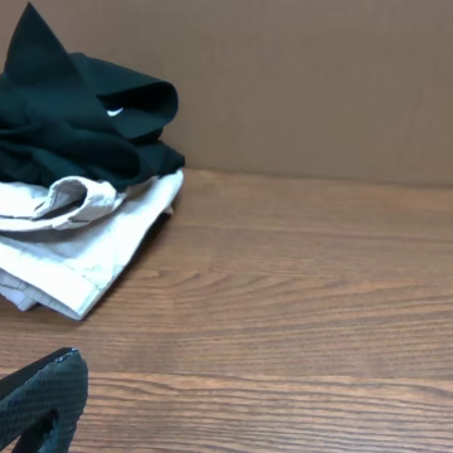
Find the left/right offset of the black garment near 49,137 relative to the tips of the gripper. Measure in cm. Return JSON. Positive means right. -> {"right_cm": -19.5}
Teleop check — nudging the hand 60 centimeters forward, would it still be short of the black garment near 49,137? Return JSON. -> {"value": false}
